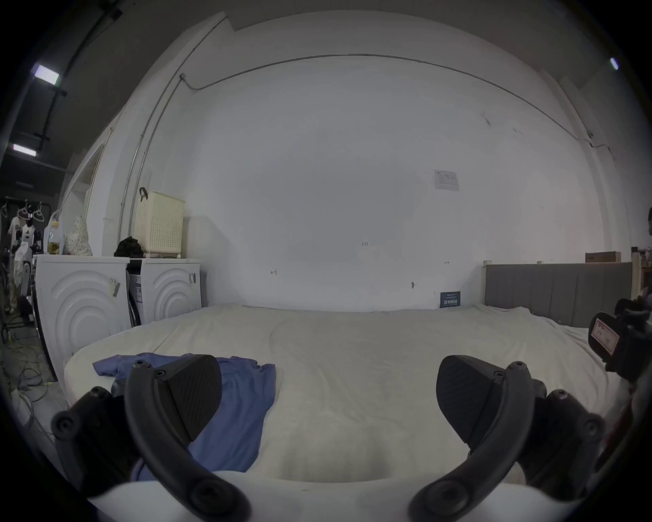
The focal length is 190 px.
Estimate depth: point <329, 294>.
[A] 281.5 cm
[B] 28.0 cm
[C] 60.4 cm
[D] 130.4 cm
D
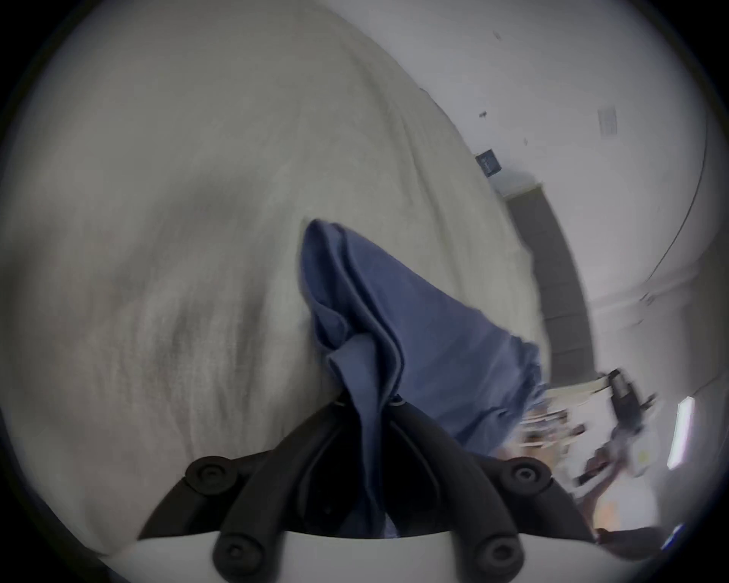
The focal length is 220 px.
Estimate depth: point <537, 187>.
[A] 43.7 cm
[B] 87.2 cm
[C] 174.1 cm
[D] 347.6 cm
B
